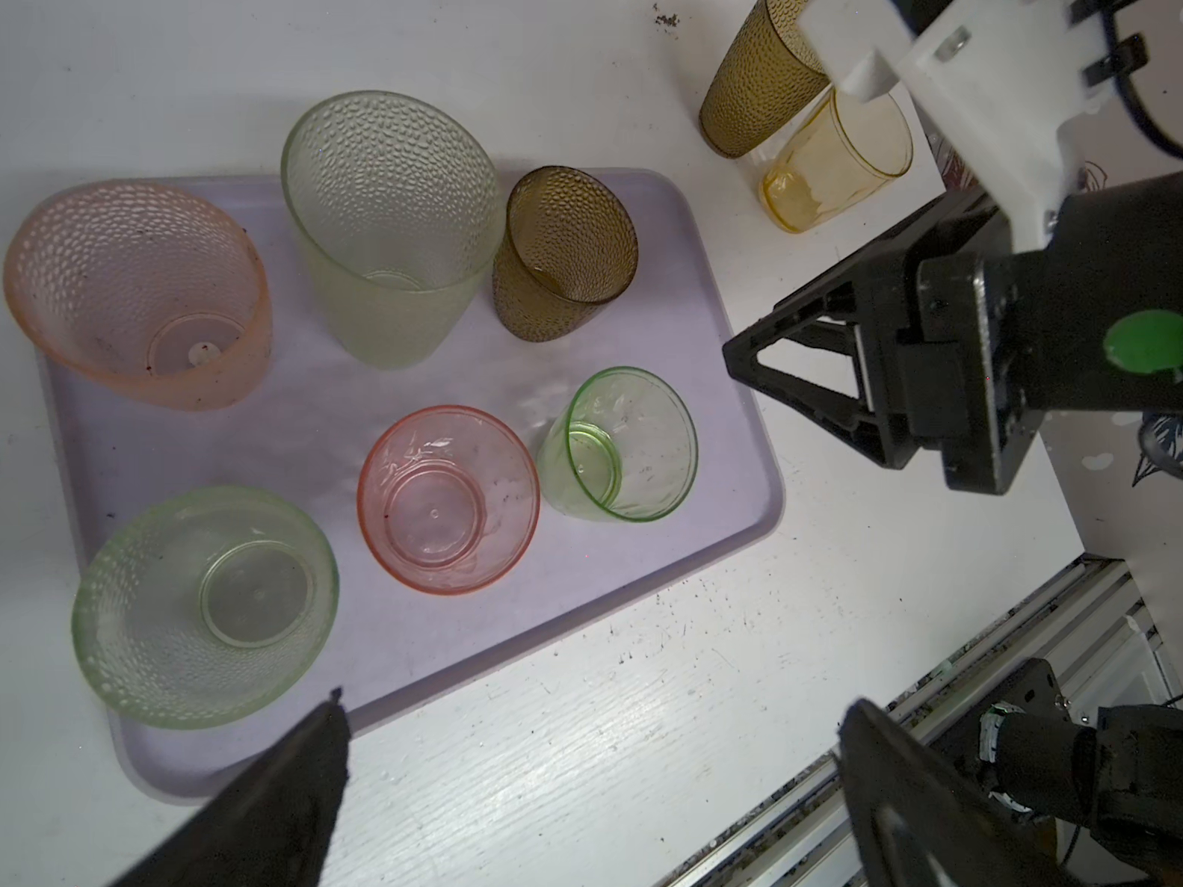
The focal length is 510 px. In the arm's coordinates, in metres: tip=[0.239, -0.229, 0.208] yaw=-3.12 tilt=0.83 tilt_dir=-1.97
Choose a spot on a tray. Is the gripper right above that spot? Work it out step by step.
Tray: at (412, 643)
Where the gripper would land: (436, 640)
Error right in the picture ≈ -0.012 m
Error up in the picture ≈ -0.001 m
Picture right, in the arm's axes = (cos(yaw), sin(yaw)) = (cos(-3.12), sin(-3.12)) = (-1.000, -0.022)
Picture up, in the arm's axes = (-sin(yaw), cos(yaw)) = (0.022, -1.000)
Move = error right × picture right + error up × picture up = -0.012 × (-1.000, -0.022) + (-0.001) × (0.022, -1.000) = (0.012, 0.001) m
Goal = tip + move = (0.239, -0.229) + (0.012, 0.001) = (0.251, -0.228) m
Length of the move = √(0.012² + 0.001²) = 0.012 m
Lined up (within 0.02 m)? 0.012 < 0.02, so yes
